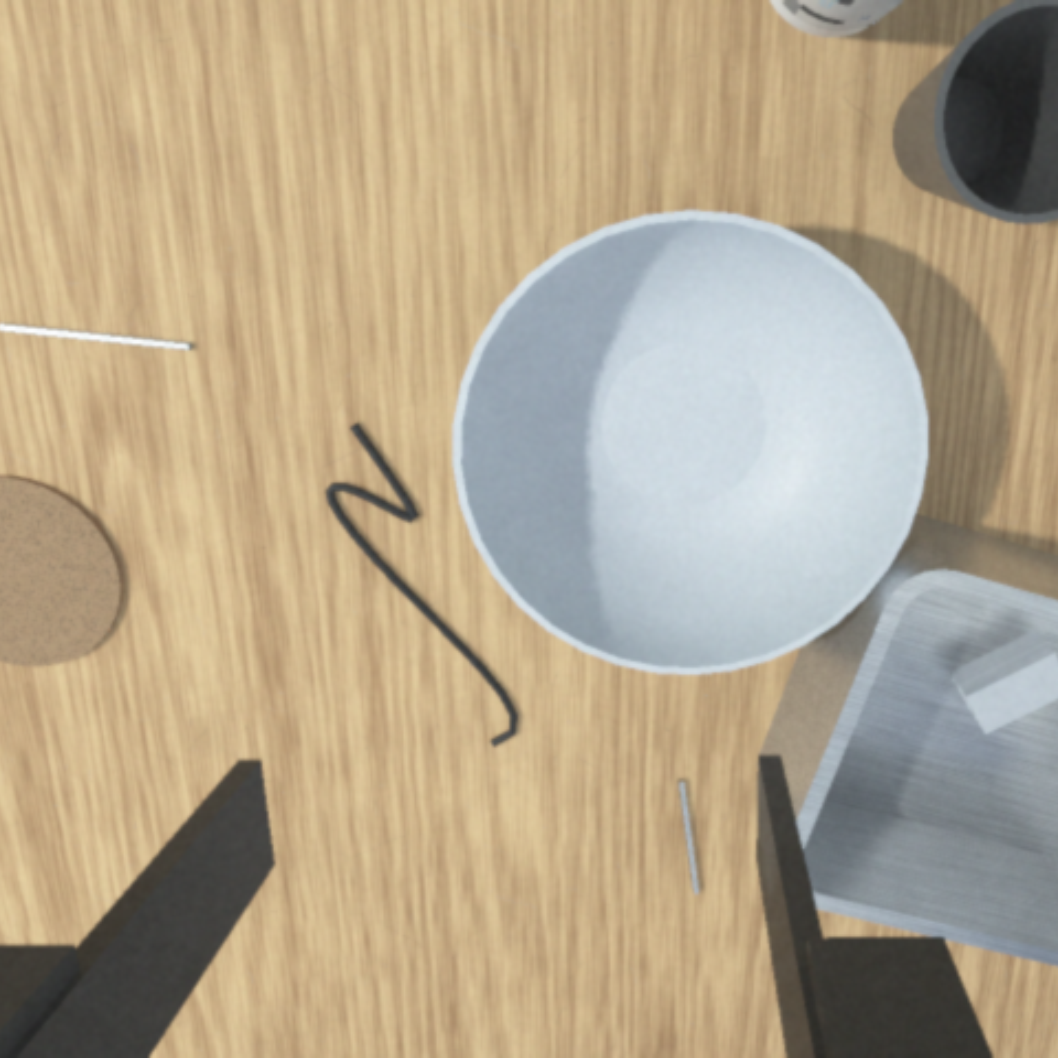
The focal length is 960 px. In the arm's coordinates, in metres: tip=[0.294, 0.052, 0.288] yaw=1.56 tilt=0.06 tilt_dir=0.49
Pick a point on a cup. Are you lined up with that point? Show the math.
Cup: at (1026, 113)
Where the gripper would land: (594, 405)
Gap right in the image ≈ 0.169 m
Gap up in the image ≈ 0.113 m
Image right, in the arm's axes = (cos(yaw), sin(yaw)) = (cos(1.56), sin(1.56)) = (0.011, 1.000)
Image up, in the arm's axes = (-sin(yaw), cos(yaw)) = (-1.000, 0.011)
Move = gap right × image right + gap up × image up = 0.169 × (0.011, 1.000) + 0.113 × (-1.000, 0.011) = (-0.111, 0.170) m
Goal = tip + move = (0.294, 0.052) + (-0.111, 0.170) = (0.183, 0.222) m
Length of the move = √((-0.111)² + 0.170²) = 0.203 m
Lined up (within 0.02 m)? 0.203 ≥ 0.02, so no
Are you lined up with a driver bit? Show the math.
Driver bit: at (95, 336)
Where the gripper would land: (594, 405)
Gap right in the image ≈ -0.205 m
Gap up in the image ≈ 0.032 m
Image right, in the arm's axes = (cos(yaw), sin(yaw)) = (cos(1.56), sin(1.56)) = (0.011, 1.000)
Image up, in the arm's axes = (-sin(yaw), cos(yaw)) = (-1.000, 0.011)
Move = gap right × image right + gap up × image up = -0.205 × (0.011, 1.000) + 0.032 × (-1.000, 0.011) = (-0.034, -0.205) m
Goal = tip + move = (0.294, 0.052) + (-0.034, -0.205) = (0.260, -0.153) m
Length of the move = √((-0.034)² + (-0.205)²) = 0.208 m
Lined up (within 0.02 m)? 0.208 ≥ 0.02, so no
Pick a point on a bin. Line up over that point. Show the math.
Bin: at (1037, 796)
Where the gripper would land: (594, 405)
Gap right in the image ≈ 0.216 m
Gap up in the image ≈ -0.204 m
Image right, in the arm's axes = (cos(yaw), sin(yaw)) = (cos(1.56), sin(1.56)) = (0.011, 1.000)
Image up, in the arm's axes = (-sin(yaw), cos(yaw)) = (-1.000, 0.011)
Move = gap right × image right + gap up × image up = 0.216 × (0.011, 1.000) + (-0.204) × (-1.000, 0.011) = (0.206, 0.214) m
Goal = tip + move = (0.294, 0.052) + (0.206, 0.214) = (0.500, 0.266) m
Length of the move = √(0.206² + 0.214²) = 0.297 m
Already lined up (within 0.02 m)? 0.297 ≥ 0.02, so no
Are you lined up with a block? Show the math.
Block: at (1010, 682)
Where the gripper would land: (594, 405)
Gap right in the image ≈ 0.185 m
Gap up in the image ≈ -0.126 m
Image right, in the arm's axes = (cos(yaw), sin(yaw)) = (cos(1.56), sin(1.56)) = (0.011, 1.000)
Image up, in the arm's axes = (-sin(yaw), cos(yaw)) = (-1.000, 0.011)
Move = gap right × image right + gap up × image up = 0.185 × (0.011, 1.000) + (-0.126) × (-1.000, 0.011) = (0.128, 0.184) m
Goal = tip + move = (0.294, 0.052) + (0.128, 0.184) = (0.422, 0.236) m
Length of the move = √(0.128² + 0.184²) = 0.224 m
Lined up (within 0.02 m)? 0.224 ≥ 0.02, so no
